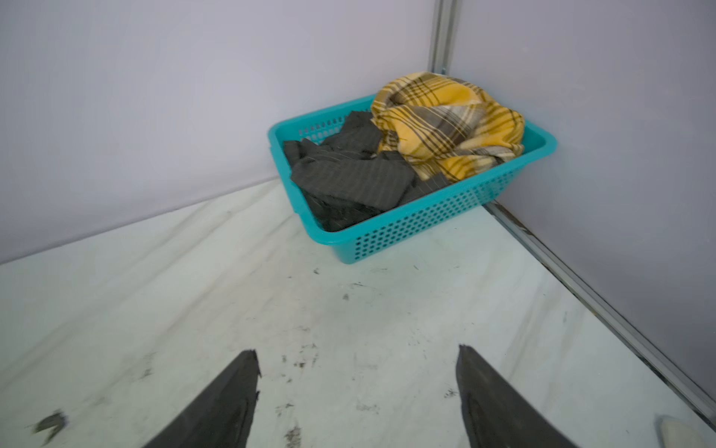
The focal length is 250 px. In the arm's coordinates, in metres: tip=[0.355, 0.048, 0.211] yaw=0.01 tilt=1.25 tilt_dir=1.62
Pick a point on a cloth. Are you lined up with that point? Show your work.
Cloth: pixel (443, 123)
Spot straight below the gripper: (374, 434)
Offset right in the picture: about 0.125 m
Offset up in the picture: about 0.313 m
Picture right, in the arm's axes = (cos(yaw), sin(yaw)) = (cos(0.01), sin(0.01)) = (1.000, 0.010)
Picture up, in the arm's axes = (-sin(yaw), cos(yaw)) = (-0.010, 1.000)
Move = offset right * picture right + offset up * picture up = 0.125 * (1.000, 0.010) + 0.313 * (-0.010, 1.000) = (0.122, 0.314) m
New position = tip + move = (0.355, 0.048) + (0.122, 0.314) = (0.477, 0.362) m
Length of the move = sqrt(0.122^2 + 0.314^2) = 0.337 m
Lined up (within 0.02 m)? 0.337 >= 0.02, so no
